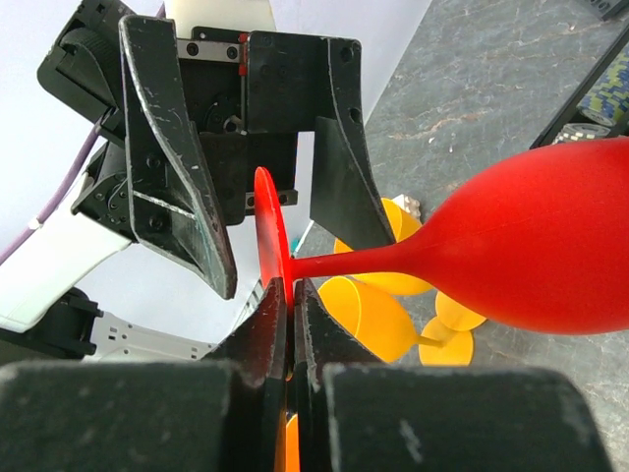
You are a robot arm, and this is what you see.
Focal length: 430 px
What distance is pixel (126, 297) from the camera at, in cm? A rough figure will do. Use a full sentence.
In camera coordinates, pixel (126, 297) has a depth of 82 cm.
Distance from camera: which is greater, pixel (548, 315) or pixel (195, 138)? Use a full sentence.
From the camera's viewpoint, the farther of pixel (548, 315) and pixel (195, 138) is pixel (195, 138).
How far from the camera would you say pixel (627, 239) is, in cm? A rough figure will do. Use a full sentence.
As far as I can tell, pixel (627, 239) is 14 cm from the camera.
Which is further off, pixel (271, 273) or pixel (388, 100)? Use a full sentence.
From the camera's viewpoint, the farther of pixel (271, 273) and pixel (388, 100) is pixel (388, 100).
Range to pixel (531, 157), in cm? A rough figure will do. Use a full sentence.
Seen from the camera, pixel (531, 157) lies at a depth of 16 cm.
